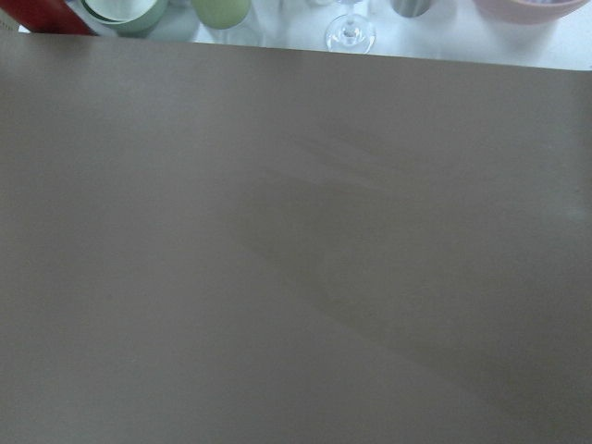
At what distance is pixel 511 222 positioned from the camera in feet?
1.458

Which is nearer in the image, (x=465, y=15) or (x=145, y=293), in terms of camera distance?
(x=145, y=293)

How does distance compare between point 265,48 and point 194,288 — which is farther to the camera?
point 265,48

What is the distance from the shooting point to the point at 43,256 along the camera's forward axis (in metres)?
0.498

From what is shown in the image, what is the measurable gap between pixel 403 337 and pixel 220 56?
0.385 meters

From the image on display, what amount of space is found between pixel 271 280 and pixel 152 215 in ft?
0.519

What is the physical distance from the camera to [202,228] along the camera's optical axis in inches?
18.98

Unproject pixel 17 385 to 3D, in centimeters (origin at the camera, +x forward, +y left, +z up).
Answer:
(47.3, 30.9, -17.8)

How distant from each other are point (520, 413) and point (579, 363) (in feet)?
0.246

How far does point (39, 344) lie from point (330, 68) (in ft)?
1.492

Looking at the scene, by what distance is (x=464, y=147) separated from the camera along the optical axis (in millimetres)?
465

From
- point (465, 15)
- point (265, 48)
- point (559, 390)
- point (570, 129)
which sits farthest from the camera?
point (465, 15)

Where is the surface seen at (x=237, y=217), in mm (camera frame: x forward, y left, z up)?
(480, 66, 7)

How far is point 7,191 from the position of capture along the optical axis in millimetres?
519

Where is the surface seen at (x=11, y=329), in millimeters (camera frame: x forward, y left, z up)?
(486, 323, -119)

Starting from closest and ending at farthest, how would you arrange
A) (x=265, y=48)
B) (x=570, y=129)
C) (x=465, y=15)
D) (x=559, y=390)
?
(x=559, y=390) → (x=570, y=129) → (x=265, y=48) → (x=465, y=15)

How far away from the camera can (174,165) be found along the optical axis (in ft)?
1.642

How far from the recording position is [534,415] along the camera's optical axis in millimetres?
409

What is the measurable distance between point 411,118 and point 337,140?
0.085m

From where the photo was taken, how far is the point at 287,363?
0.444 metres

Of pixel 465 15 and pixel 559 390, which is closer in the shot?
pixel 559 390

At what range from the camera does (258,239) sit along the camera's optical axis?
0.473 meters

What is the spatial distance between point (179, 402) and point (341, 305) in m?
0.197
